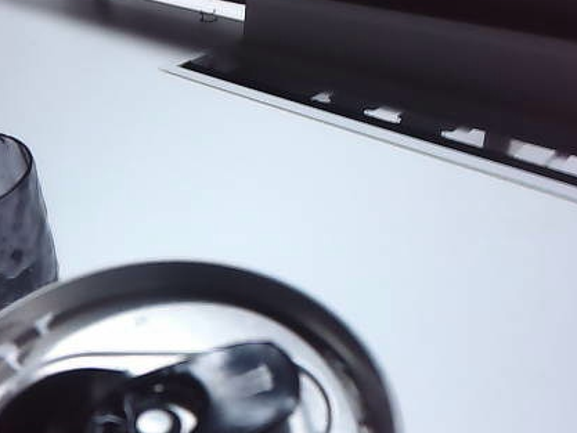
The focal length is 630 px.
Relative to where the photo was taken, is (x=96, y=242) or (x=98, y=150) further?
(x=98, y=150)

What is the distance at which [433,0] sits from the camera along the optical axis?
515mm

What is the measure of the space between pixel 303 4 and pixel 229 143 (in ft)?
0.612

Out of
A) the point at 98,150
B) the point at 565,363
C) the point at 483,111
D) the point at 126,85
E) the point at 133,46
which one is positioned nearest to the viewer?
the point at 565,363

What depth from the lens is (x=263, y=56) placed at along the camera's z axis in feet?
1.950

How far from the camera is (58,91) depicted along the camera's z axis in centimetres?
54.0

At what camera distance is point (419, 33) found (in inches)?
19.88

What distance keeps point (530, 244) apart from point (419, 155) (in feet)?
0.360

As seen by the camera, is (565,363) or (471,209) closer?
(565,363)

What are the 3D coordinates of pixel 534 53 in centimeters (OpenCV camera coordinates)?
(17.1, -11.4, 45.6)

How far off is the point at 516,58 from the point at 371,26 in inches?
4.83

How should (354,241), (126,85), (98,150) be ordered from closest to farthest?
(354,241) < (98,150) < (126,85)

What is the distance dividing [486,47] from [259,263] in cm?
26.3

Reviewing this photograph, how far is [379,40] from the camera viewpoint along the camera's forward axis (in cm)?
53.0

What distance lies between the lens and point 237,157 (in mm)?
432

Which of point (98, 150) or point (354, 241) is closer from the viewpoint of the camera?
point (354, 241)

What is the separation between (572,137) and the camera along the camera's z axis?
44.0cm

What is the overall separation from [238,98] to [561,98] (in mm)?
240

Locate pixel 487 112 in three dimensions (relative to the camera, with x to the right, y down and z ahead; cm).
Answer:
(14.6, -7.6, 47.7)

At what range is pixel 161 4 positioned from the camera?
772 mm

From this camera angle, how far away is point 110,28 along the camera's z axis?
27.28 inches

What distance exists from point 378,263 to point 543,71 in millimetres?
221

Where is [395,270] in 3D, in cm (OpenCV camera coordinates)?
(5.4, 2.7, 32.5)
